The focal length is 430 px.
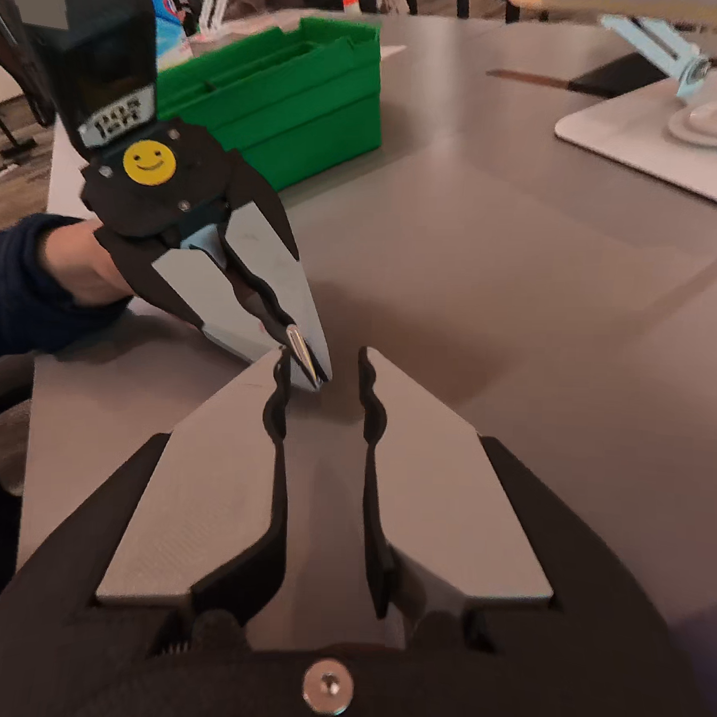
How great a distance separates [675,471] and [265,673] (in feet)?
0.656

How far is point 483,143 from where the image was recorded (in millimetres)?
449

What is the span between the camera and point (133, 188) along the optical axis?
0.710 feet

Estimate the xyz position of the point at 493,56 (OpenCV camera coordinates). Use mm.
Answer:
(178, -404, 636)

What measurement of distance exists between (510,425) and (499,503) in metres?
0.146

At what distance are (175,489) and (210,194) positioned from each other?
18.9 cm

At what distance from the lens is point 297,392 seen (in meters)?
0.257

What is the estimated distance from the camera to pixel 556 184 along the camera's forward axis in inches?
14.54

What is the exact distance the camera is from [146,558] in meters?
0.063

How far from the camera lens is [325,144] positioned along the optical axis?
1.504 feet

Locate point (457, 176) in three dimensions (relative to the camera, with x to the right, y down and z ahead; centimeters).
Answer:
(8.6, -16.1, 41.2)

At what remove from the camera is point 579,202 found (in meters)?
0.344

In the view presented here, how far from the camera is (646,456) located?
0.636 feet

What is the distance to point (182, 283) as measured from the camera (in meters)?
0.212

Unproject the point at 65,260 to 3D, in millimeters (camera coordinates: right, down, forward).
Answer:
(-199, -65, 282)

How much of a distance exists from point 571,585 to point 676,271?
270 mm

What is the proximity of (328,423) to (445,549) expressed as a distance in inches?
6.68
